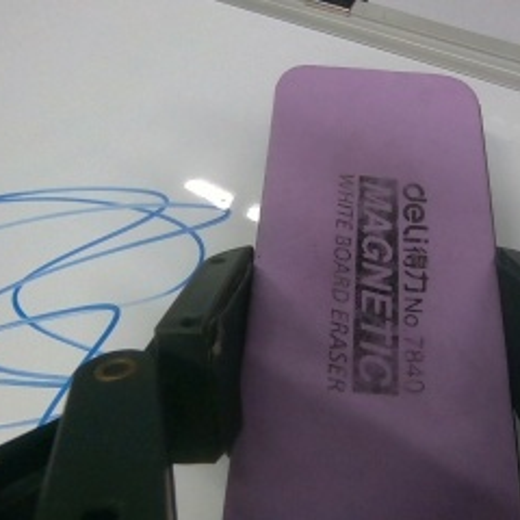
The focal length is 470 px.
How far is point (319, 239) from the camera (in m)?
0.09
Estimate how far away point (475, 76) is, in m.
0.15
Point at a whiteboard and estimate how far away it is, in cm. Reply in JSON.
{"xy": [55, 113], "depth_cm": 16.3}
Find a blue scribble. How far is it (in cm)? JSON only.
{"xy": [94, 200], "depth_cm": 14.6}
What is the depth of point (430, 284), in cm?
8.3
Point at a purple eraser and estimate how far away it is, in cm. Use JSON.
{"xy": [378, 438], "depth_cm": 7.5}
